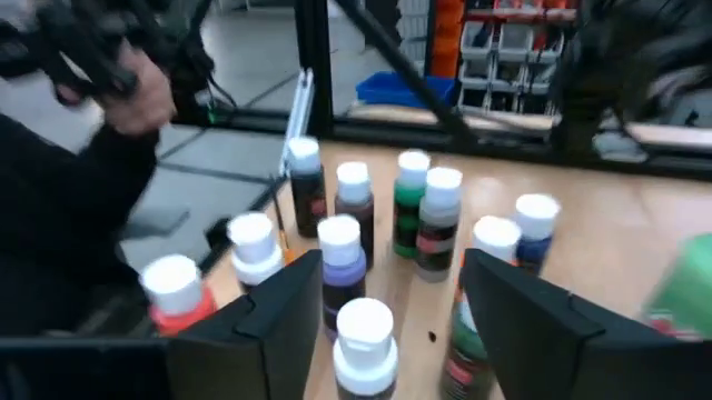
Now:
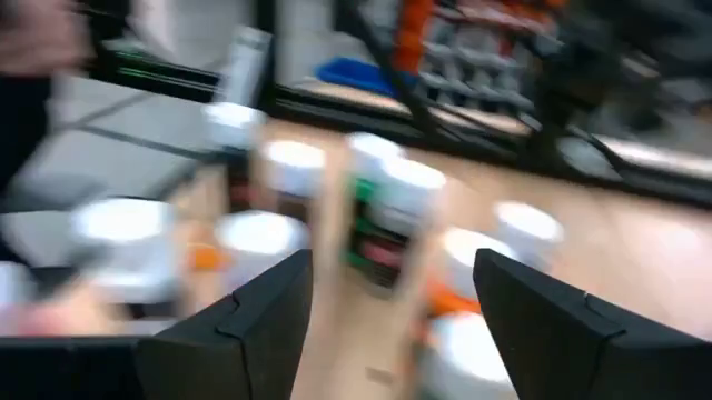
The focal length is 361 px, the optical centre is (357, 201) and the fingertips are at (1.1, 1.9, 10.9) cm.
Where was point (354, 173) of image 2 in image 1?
[398, 182]
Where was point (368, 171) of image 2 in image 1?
[410, 180]
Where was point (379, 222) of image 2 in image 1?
[424, 219]
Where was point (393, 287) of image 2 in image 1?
[438, 269]
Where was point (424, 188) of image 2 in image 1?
[452, 190]
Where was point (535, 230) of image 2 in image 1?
[543, 215]
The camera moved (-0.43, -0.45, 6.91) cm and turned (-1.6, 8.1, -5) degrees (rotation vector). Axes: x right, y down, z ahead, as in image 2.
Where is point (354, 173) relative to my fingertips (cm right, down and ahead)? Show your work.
Match in image 1: (398, 182)
Lens distortion: small
Without the rotation = (398, 182) rotated by (1.6, -8.1, 5) degrees = (349, 173)
Disparity in x = 349 - 354 = -5 px, too small to triangulate
Depth by eye ≈ 24.3 cm
Right of the camera = (x - centre x) * depth / focal length = (354 - 357) * 24.3 / 361 = -0.2 cm
Down from the camera = (y - centre y) * depth / focal length = (173 - 201) * 24.3 / 361 = -1.9 cm
From the fingertips = (right, down, depth) - fingertips = (-0.2, -1.9, 24.3) - (1.1, 1.9, 10.9) = (-1.3, -3.8, 13.4) cm
Between the fingers? no
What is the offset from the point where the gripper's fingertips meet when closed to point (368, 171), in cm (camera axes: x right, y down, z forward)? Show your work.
Match in image 1: (410, 180)
Lens distortion: small
Without the rotation = (410, 180) rotated by (1.6, -8.1, 5) degrees = (361, 173)
Disparity in x = 361 - 368 = -7 px, too small to triangulate
Depth by eye ≈ 23.6 cm
Right of the camera = (x - centre x) * depth / focal length = (368 - 357) * 23.6 / 361 = 0.7 cm
Down from the camera = (y - centre y) * depth / focal length = (171 - 201) * 23.6 / 361 = -2.0 cm
From the fingertips = (right, down, depth) - fingertips = (0.7, -2.0, 23.6) - (1.1, 1.9, 10.9) = (-0.4, -3.9, 12.7) cm
Between the fingers? no
